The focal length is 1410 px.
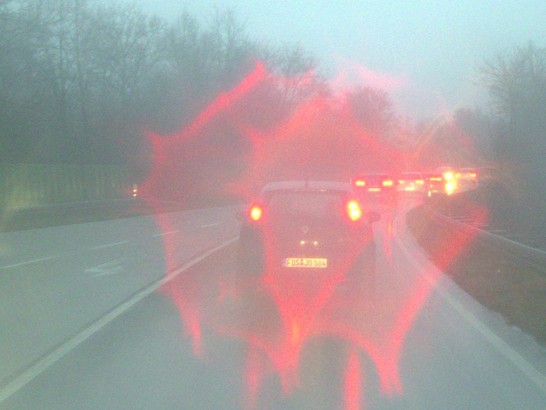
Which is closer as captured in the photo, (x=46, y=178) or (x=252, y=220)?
(x=252, y=220)

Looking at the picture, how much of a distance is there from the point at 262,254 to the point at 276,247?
168mm

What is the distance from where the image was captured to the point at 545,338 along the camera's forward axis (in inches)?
533

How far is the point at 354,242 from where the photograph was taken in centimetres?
1546

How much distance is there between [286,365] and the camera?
15418 mm

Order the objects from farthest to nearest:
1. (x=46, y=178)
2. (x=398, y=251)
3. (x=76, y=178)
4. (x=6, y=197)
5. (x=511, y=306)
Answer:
1. (x=76, y=178)
2. (x=46, y=178)
3. (x=6, y=197)
4. (x=511, y=306)
5. (x=398, y=251)

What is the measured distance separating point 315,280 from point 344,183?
3.79 feet

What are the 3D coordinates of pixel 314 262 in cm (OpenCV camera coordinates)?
(46, 62, 1546)

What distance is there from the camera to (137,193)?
53.0 m

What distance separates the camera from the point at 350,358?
15425 millimetres

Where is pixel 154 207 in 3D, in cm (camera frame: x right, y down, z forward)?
(-443, 10, 5301)

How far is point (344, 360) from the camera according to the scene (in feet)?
50.4

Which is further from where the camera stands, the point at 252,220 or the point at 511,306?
the point at 511,306

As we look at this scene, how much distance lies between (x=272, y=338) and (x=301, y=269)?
2.67 feet

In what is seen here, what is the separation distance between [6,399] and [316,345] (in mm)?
6342

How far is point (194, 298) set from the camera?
1561 centimetres

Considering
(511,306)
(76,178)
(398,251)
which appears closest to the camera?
(398,251)

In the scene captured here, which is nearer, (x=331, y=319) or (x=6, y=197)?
(x=331, y=319)

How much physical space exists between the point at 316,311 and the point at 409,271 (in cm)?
111

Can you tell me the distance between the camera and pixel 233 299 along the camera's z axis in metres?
15.6

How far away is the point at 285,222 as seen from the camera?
15490 millimetres

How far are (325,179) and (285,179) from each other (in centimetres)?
43

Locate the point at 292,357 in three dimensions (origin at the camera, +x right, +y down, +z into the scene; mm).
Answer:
(209, 1660, 15472)
